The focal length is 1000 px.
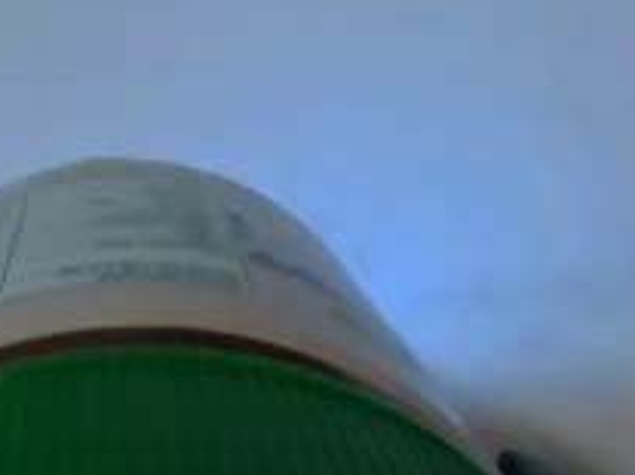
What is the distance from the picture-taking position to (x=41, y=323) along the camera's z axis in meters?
0.079

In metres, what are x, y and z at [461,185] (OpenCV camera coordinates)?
(0.031, -0.012, 0.234)

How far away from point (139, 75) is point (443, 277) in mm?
86

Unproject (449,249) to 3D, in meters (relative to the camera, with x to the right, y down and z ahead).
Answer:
(0.029, 0.003, 0.242)

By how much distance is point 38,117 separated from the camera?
0.234 meters

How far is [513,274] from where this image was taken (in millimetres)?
244

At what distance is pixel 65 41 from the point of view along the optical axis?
0.223 m

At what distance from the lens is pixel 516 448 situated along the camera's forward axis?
0.881 ft

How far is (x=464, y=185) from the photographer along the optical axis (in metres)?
0.234

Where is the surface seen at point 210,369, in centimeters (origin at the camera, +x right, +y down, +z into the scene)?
(-0.8, 1.0, 7.5)

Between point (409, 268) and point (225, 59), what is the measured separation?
6.7 cm

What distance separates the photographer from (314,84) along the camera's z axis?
224mm

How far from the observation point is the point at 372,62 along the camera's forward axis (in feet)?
0.724

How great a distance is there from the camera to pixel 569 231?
0.778 feet
